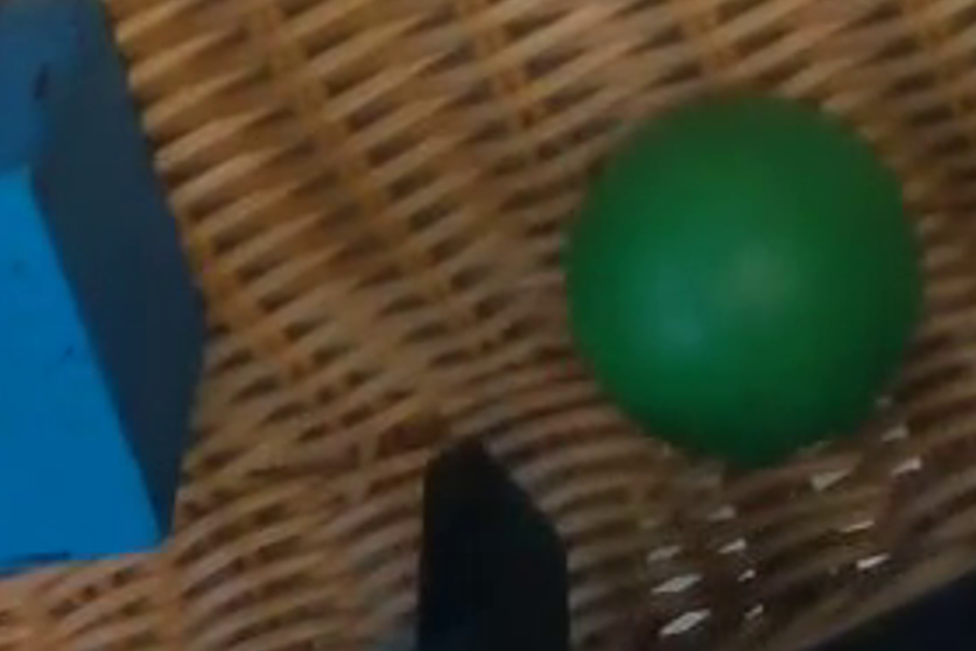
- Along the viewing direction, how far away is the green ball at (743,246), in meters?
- 0.236m from the camera.
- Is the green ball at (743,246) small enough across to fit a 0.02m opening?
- no
